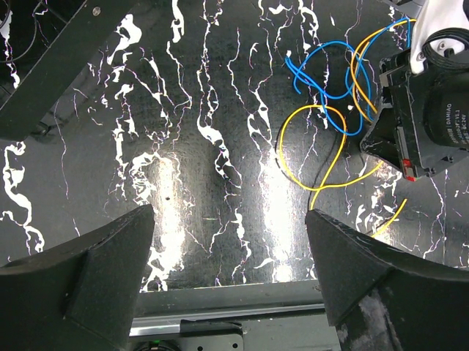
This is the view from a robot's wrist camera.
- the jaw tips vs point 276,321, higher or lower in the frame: Higher.
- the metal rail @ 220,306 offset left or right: 16 millimetres left.
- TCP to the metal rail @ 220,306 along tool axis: 21 millimetres.
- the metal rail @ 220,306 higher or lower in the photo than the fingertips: Lower.
